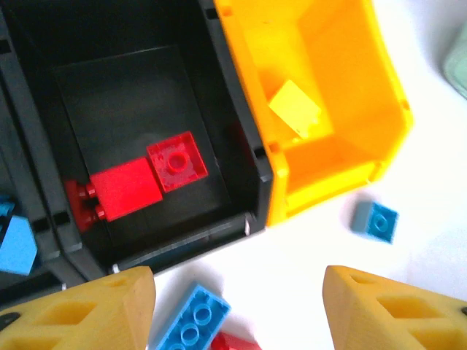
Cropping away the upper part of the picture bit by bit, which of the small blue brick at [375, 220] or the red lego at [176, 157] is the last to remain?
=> the small blue brick
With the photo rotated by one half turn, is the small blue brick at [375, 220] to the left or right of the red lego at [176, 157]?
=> left
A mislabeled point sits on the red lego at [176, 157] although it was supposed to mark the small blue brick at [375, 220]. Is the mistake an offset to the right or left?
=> left
